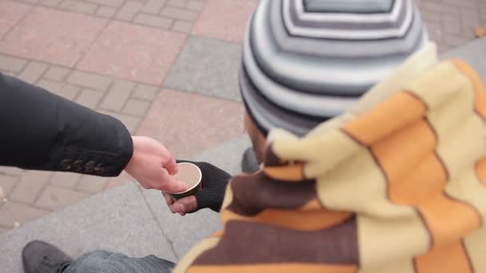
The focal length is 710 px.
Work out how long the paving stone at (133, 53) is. 0.33 meters
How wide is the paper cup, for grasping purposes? 0.07 meters
